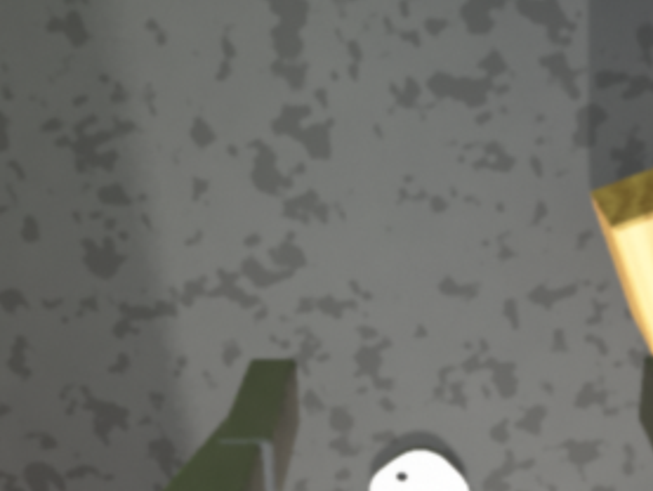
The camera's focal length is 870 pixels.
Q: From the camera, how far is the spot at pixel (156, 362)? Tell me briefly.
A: Approximately 25.0 centimeters.
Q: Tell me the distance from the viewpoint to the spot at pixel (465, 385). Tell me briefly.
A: Approximately 23.9 centimeters.
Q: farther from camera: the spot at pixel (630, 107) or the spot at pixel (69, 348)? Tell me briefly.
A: I'd go with the spot at pixel (69, 348).
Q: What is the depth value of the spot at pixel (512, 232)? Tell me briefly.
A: Its depth is about 22.5 centimeters.
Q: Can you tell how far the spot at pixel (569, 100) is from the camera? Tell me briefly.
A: Close to 21.3 centimeters.
